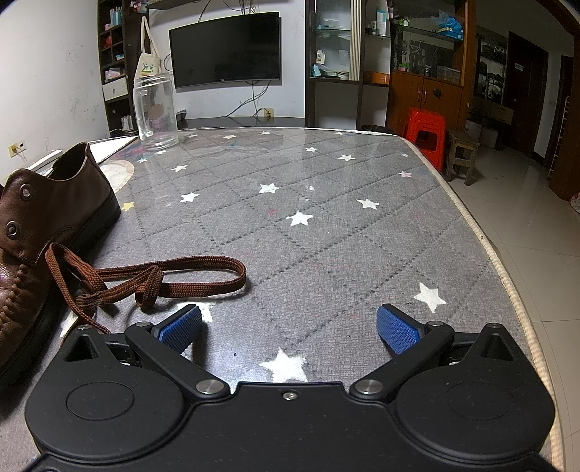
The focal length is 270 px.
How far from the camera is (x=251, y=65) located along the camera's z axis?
6.118ft

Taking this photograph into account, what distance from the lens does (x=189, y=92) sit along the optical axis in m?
2.07

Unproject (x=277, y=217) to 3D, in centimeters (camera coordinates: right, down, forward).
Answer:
(-1.0, -2.1, 22.4)

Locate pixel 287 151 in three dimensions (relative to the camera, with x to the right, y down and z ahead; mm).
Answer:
(-3, -125, 354)

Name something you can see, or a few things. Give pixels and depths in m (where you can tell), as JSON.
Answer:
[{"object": "worktop", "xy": [326, 225], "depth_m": 0.214}, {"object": "shoe", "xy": [43, 232]}]

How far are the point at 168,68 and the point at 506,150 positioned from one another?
4.47 m

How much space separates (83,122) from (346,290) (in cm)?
268.6

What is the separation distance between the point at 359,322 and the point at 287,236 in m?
0.09

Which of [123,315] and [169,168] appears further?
[169,168]

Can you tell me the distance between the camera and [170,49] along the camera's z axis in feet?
5.88

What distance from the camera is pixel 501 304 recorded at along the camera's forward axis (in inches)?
5.56

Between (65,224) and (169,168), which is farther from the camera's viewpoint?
(169,168)

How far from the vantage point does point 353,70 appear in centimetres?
152.1

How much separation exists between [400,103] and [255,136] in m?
2.08

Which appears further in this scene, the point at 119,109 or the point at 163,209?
the point at 119,109

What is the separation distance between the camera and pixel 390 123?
6.737 feet

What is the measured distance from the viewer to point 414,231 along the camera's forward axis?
0.676 ft

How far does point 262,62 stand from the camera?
1842 millimetres
